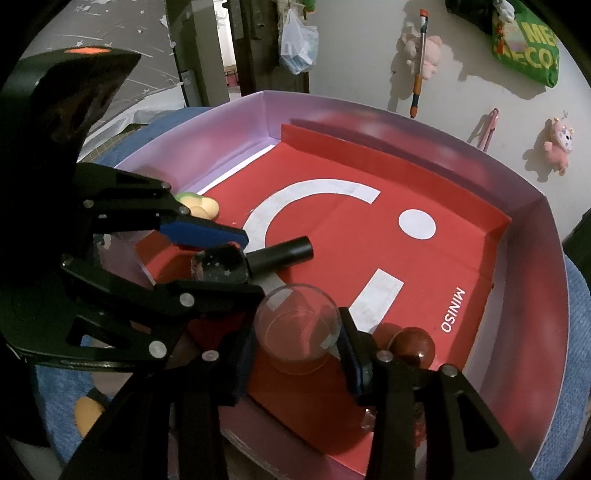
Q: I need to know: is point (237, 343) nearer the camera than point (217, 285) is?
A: Yes.
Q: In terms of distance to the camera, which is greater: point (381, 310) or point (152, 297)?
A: Point (381, 310).
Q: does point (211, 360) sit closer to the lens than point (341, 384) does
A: Yes.
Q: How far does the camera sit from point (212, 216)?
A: Roughly 16.2 centimetres.
